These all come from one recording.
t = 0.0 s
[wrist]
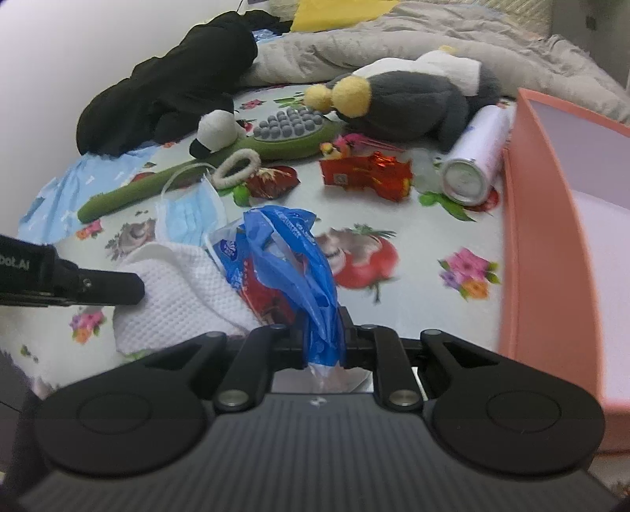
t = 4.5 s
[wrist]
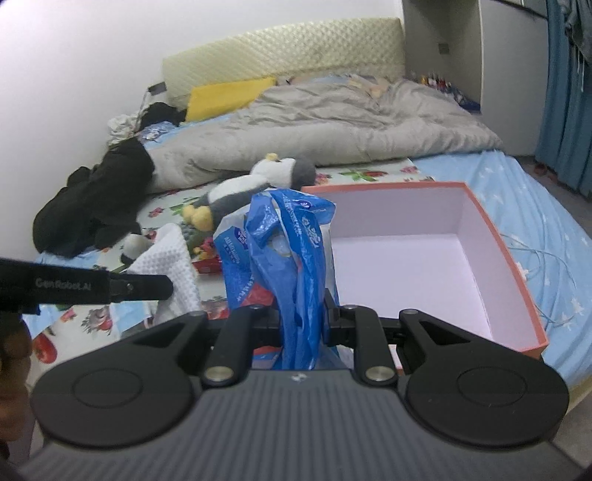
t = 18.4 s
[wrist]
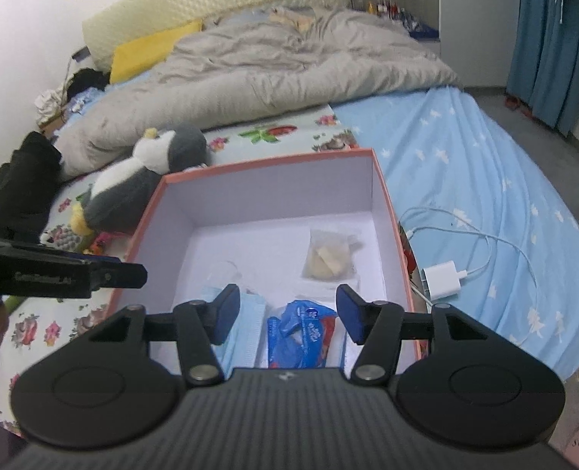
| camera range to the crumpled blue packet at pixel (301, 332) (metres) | 0.271 |
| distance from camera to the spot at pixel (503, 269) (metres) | 0.309 |
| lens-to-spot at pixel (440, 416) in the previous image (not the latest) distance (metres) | 0.039 |
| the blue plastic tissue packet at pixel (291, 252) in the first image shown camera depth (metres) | 0.138 |
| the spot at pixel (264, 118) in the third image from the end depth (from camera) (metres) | 0.504 |
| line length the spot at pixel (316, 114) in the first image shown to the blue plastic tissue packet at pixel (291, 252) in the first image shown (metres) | 0.307 |
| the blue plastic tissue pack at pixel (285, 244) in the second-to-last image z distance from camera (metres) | 0.133 |
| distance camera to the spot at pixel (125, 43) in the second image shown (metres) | 1.524 |
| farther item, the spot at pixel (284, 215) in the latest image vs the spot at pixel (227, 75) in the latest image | spot at pixel (227, 75) in the latest image |
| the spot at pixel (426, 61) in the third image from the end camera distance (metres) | 0.369 |
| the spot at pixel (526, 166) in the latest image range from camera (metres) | 0.429 |
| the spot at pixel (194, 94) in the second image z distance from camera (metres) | 1.737 |
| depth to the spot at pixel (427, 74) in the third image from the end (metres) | 0.311 |
